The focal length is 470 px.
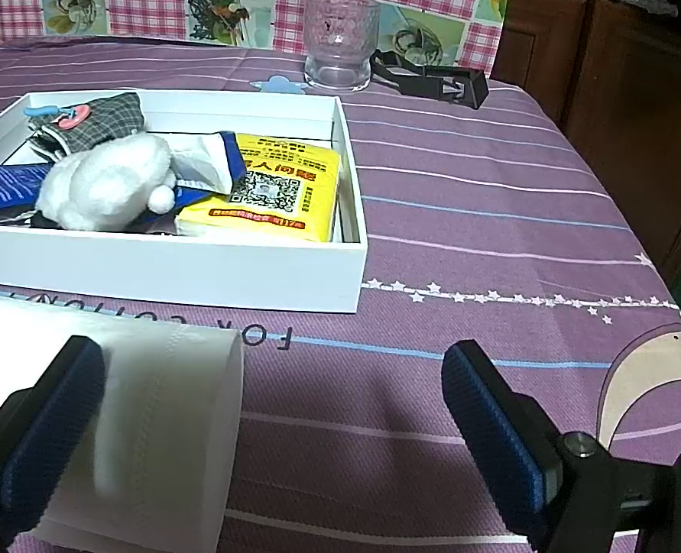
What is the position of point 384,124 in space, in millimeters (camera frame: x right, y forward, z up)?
(42, 409, 136)

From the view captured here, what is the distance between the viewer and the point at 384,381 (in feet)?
0.650

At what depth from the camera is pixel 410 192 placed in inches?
12.64

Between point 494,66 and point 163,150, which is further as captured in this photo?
point 494,66

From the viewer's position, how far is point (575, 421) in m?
0.188

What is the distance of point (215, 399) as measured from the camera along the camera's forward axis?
11.4 cm

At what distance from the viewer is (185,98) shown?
0.339 m

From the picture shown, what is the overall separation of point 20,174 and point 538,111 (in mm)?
522

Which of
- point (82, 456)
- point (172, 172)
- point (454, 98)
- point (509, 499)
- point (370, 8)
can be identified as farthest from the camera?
point (454, 98)

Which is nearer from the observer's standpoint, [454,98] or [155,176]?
[155,176]

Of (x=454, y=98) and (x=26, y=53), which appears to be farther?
(x=26, y=53)

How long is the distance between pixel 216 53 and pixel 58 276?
1.495ft

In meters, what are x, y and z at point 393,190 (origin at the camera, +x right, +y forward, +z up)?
(0.037, 0.319, 0.058)

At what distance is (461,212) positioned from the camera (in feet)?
1.007

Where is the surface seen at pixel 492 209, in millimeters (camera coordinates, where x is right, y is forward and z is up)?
(107, 315, 44)

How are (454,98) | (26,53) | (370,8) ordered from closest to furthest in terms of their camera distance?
(370,8), (454,98), (26,53)

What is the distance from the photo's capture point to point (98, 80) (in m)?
0.453

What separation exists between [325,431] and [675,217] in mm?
818

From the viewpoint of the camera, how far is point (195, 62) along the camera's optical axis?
0.510 meters

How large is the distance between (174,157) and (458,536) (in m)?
0.196

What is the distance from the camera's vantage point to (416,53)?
22.08 inches

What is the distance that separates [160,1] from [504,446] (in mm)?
656
